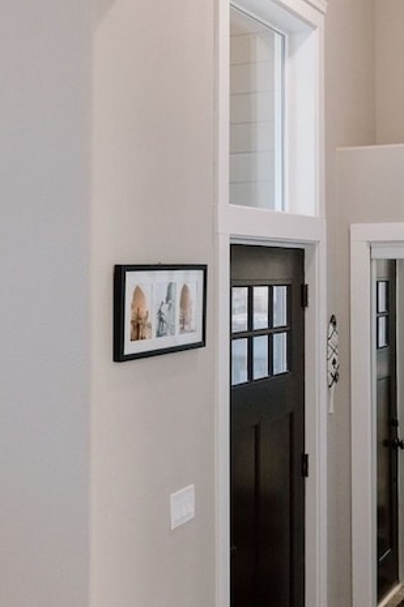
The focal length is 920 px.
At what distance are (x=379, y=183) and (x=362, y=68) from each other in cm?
76

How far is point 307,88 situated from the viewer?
3.90 metres

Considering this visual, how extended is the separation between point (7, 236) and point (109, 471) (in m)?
0.68

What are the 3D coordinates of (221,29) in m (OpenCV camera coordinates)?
(0.07, -0.91, 3.03)

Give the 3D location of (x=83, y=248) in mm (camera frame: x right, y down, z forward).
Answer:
(-304, -141, 2346)

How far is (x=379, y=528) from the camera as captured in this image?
13.9ft

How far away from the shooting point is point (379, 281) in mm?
4179

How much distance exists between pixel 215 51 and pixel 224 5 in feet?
0.57

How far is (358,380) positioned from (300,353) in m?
0.42

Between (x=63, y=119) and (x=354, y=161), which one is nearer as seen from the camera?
(x=63, y=119)

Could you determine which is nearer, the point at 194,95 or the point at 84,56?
the point at 84,56

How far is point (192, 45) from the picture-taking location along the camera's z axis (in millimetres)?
2858

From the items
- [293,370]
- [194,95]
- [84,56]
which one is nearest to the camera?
[84,56]

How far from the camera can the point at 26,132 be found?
242cm

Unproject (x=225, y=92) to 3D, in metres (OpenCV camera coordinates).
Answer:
(0.08, -0.71, 3.06)

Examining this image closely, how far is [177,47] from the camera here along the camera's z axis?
275 cm

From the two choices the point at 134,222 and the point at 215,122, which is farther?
the point at 215,122

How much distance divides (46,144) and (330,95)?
6.59ft

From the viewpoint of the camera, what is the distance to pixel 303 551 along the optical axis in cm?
393

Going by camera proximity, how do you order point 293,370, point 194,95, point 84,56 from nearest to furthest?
point 84,56 → point 194,95 → point 293,370

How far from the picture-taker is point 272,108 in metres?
3.82

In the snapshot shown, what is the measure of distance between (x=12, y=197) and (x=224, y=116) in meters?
0.90

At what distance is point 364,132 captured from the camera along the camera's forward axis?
457cm
